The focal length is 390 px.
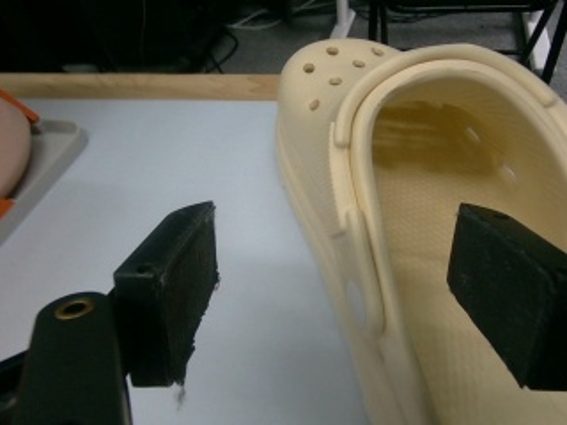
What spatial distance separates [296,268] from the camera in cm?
20.1

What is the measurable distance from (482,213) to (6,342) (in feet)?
0.75

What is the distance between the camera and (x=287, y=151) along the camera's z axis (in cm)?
21.2

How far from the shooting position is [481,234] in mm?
88

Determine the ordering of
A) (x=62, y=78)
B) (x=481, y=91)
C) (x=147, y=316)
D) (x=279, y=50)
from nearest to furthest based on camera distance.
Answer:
(x=147, y=316), (x=481, y=91), (x=62, y=78), (x=279, y=50)

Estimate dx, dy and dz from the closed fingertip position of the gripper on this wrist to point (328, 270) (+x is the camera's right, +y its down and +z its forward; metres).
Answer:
(0.009, 0.020, 0.068)

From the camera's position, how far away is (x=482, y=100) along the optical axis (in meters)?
0.14

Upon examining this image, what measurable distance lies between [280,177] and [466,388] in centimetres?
15.0

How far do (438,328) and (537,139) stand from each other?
85 mm

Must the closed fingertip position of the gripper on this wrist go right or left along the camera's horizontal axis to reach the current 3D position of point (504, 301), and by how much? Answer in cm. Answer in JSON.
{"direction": "right", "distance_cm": 3.4}

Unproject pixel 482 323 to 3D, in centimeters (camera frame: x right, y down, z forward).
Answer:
(4.6, 2.6, 8.8)

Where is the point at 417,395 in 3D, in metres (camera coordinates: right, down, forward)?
(0.037, 0.051, 0.105)

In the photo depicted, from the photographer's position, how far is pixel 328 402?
15.7cm

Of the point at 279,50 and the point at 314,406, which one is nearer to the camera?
the point at 314,406

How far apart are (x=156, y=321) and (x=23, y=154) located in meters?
0.26

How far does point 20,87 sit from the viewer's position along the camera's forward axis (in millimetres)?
423

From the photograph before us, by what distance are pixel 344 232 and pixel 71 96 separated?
0.37 metres

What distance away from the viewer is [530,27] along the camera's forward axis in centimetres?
135.9

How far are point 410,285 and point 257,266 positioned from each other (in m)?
0.08

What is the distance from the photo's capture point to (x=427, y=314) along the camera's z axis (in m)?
0.17

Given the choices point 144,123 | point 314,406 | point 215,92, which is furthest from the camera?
point 215,92

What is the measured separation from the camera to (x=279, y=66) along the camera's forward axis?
5.160 feet

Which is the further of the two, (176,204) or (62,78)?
(62,78)

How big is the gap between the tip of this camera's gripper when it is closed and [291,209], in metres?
0.12

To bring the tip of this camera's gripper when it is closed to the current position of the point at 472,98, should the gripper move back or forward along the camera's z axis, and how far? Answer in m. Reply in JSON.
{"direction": "forward", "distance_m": 0.027}

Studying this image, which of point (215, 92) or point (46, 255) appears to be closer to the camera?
point (46, 255)

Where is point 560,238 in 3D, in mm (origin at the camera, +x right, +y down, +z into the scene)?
(100, 9, 135)
